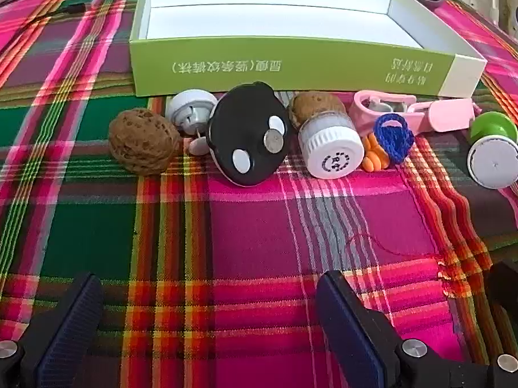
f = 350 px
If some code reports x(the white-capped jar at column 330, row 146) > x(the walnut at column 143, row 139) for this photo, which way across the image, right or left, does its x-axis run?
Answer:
Right
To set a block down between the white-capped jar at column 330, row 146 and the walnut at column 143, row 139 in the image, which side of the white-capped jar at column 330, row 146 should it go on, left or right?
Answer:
Left
